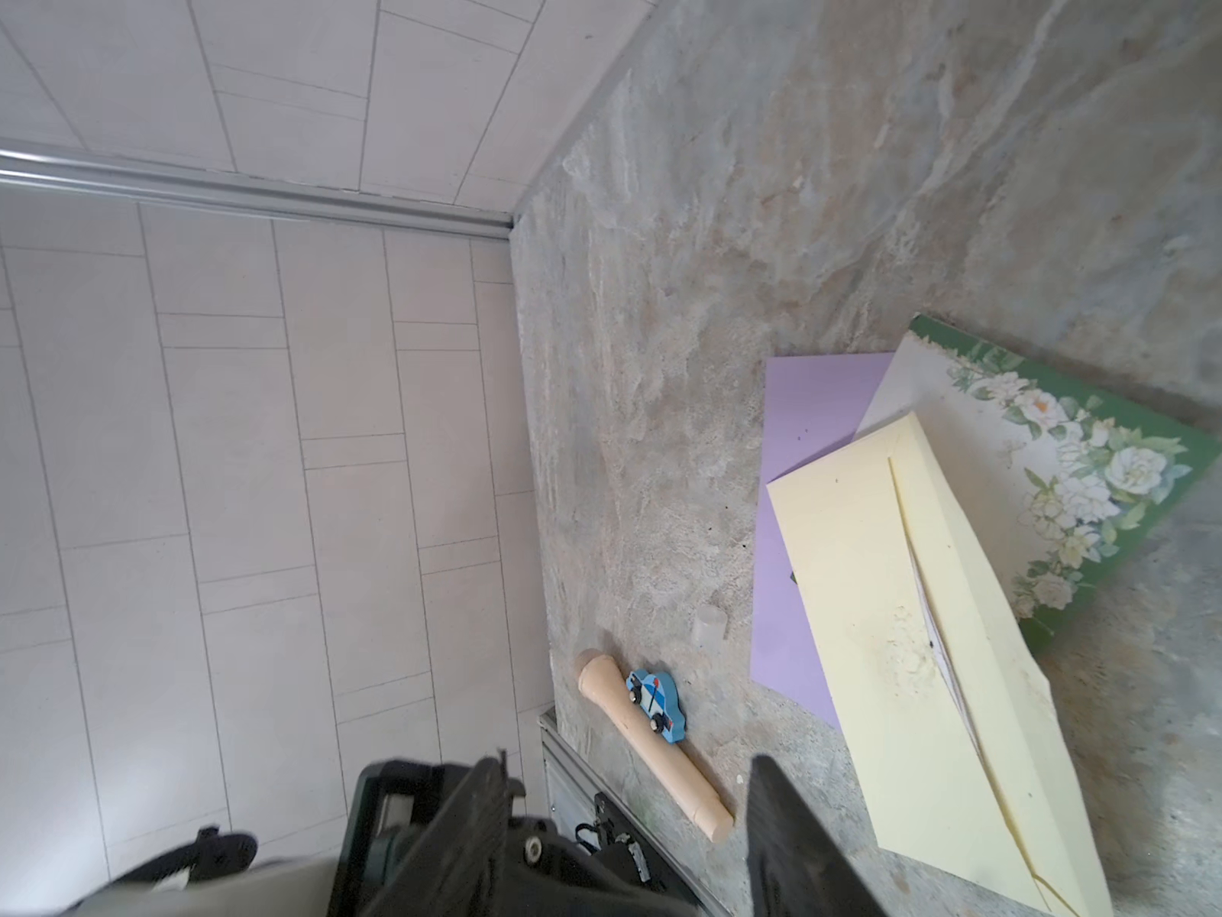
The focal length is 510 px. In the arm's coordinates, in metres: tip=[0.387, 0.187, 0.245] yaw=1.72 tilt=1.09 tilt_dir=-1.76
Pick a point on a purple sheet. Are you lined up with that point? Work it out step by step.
Purple sheet: pixel (820, 390)
Spot straight below the gripper: (1099, 584)
Error right in the image ≈ -0.141 m
Error up in the image ≈ 0.071 m
Image right, in the arm's axes = (cos(yaw), sin(yaw)) = (cos(1.72), sin(1.72)) = (-0.149, 0.989)
Image up, in the arm's axes = (-sin(yaw), cos(yaw)) = (-0.989, -0.149)
Move = error right × image right + error up × image up = -0.141 × (-0.149, 0.989) + 0.071 × (-0.989, -0.149) = (-0.049, -0.150) m
New position = tip + move = (0.387, 0.187) + (-0.049, -0.150) = (0.338, 0.037) m
Distance to move = √((-0.049)² + (-0.150)²) = 0.158 m
Lined up (within 0.02 m)? 0.158 ≥ 0.02, so no
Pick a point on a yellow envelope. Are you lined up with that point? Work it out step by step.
Yellow envelope: pixel (984, 813)
Spot straight below the gripper: (1099, 584)
Error right in the image ≈ -0.031 m
Error up in the image ≈ -0.119 m
Image right, in the arm's axes = (cos(yaw), sin(yaw)) = (cos(1.72), sin(1.72)) = (-0.149, 0.989)
Image up, in the arm's axes = (-sin(yaw), cos(yaw)) = (-0.989, -0.149)
Move = error right × image right + error up × image up = -0.031 × (-0.149, 0.989) + (-0.119) × (-0.989, -0.149) = (0.122, -0.013) m
New position = tip + move = (0.387, 0.187) + (0.122, -0.013) = (0.509, 0.174) m
Distance to move = √(0.122² + (-0.013)²) = 0.123 m
Lined up (within 0.02 m)? 0.123 ≥ 0.02, so no
